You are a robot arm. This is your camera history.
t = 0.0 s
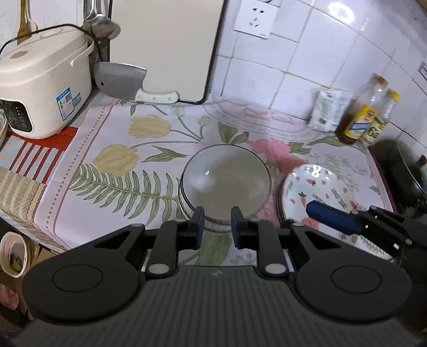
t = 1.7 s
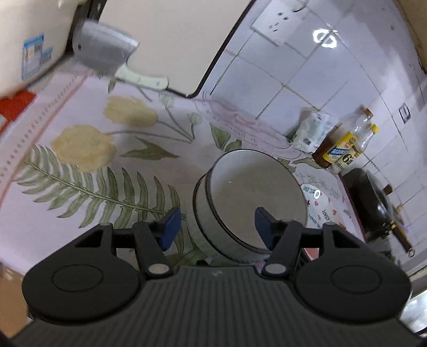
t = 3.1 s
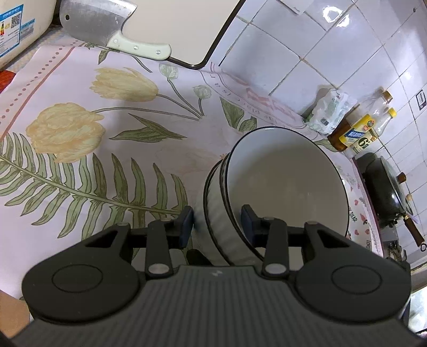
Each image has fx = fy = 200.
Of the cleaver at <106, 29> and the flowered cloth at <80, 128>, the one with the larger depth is the cleaver.
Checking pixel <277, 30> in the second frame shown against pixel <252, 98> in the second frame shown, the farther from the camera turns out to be pixel <252, 98> in the second frame shown.
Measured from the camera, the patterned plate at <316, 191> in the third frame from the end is 380 mm away.
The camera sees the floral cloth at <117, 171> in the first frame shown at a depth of 348 mm.
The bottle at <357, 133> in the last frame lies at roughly 489 mm from the camera.
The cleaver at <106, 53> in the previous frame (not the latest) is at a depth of 311 mm.
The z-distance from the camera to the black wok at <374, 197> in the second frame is 552 mm.
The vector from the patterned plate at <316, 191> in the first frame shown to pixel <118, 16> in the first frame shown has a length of 605 mm.
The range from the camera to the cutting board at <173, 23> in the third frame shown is 273 mm.
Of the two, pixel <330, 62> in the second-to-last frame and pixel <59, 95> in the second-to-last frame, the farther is pixel <330, 62> in the second-to-last frame.
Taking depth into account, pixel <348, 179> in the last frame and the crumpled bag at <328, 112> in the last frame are 201 mm apart.
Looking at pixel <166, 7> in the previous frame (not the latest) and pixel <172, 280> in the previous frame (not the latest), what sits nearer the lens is pixel <172, 280> in the previous frame (not the latest).
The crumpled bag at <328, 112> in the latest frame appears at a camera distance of 453 mm.
